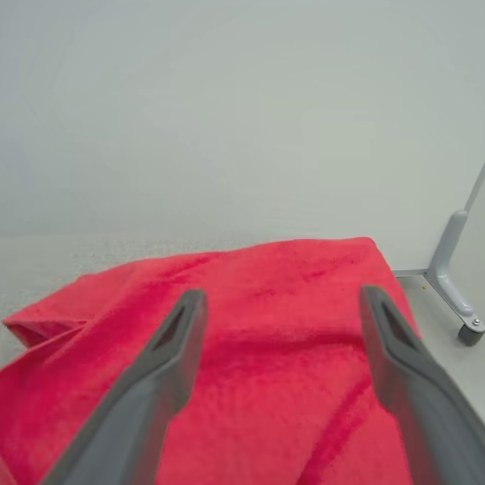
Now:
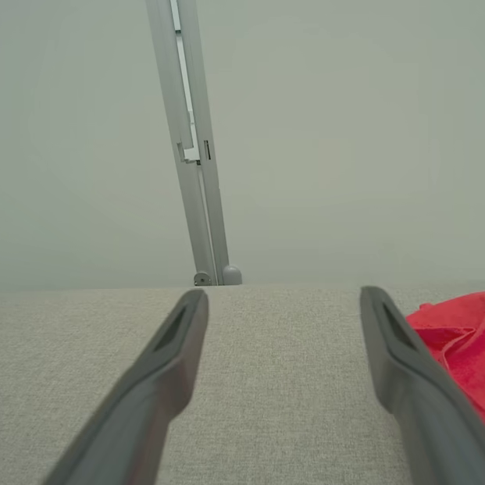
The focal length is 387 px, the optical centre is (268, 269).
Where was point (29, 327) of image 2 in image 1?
out of view
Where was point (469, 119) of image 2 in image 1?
[250, 43]
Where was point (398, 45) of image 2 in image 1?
out of view
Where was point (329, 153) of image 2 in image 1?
[80, 64]
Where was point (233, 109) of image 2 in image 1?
out of view
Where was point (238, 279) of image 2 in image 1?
out of view
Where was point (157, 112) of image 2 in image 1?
out of view
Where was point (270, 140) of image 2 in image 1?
out of view
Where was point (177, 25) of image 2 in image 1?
out of view
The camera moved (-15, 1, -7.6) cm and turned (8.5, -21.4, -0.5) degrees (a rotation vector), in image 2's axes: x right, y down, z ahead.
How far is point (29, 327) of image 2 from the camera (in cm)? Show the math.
Same point in image 1: out of view, so can't triangulate
Estimated depth ≈ 43.5 cm
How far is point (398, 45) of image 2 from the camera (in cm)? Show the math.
Same point in image 1: out of view, so can't triangulate
Estimated depth ≈ 61.3 cm
